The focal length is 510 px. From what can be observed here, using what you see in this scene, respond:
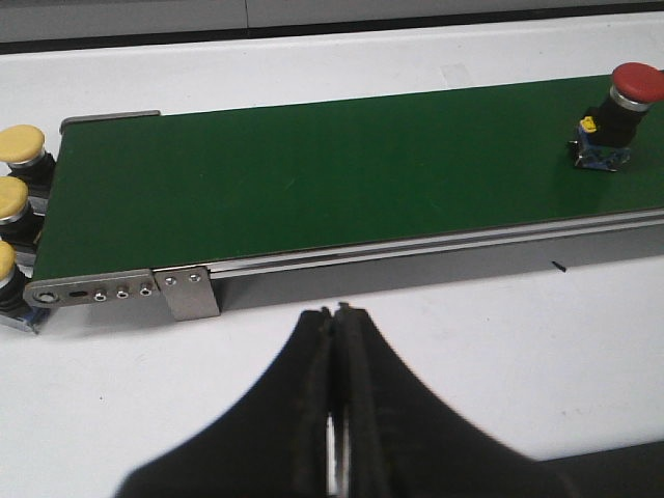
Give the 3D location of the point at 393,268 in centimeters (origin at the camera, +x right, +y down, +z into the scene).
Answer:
(5.0, 3.3, 42.4)

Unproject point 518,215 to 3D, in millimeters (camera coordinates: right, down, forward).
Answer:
(133, -9, 369)

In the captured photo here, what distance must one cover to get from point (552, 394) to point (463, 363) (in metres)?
0.06

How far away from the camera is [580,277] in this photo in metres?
0.42

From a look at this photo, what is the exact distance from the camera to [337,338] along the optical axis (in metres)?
0.10

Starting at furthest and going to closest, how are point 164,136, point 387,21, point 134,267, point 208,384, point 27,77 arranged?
point 387,21
point 27,77
point 164,136
point 208,384
point 134,267

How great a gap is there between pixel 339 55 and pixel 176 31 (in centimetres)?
19.1

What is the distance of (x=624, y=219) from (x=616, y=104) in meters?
0.08

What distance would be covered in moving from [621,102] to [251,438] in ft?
1.25

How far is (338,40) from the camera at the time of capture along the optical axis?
0.61 meters

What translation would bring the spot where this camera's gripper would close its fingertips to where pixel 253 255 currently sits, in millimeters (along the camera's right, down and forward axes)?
(-53, -14, 228)

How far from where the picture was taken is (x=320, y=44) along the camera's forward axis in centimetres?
60.4

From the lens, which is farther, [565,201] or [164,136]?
[164,136]

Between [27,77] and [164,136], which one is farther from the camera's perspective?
[27,77]

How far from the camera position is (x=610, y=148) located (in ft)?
1.25

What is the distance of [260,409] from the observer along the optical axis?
7.1 cm

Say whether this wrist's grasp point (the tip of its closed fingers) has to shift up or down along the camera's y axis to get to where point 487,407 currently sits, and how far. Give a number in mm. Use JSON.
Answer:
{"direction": "down", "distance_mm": 92}

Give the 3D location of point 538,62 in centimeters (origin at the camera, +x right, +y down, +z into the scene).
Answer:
(23.7, -19.0, 59.4)

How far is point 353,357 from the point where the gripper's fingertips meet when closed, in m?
0.03

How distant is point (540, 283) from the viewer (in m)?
0.42

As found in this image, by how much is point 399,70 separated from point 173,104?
251 millimetres

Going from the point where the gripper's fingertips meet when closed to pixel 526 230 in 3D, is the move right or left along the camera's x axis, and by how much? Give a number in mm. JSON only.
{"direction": "right", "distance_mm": 139}

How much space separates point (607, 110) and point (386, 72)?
0.870 feet

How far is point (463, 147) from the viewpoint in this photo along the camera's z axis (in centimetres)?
40.9

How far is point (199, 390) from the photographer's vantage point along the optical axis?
1.183 ft

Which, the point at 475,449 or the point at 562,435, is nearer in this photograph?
the point at 475,449

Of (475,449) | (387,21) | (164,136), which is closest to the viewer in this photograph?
(475,449)
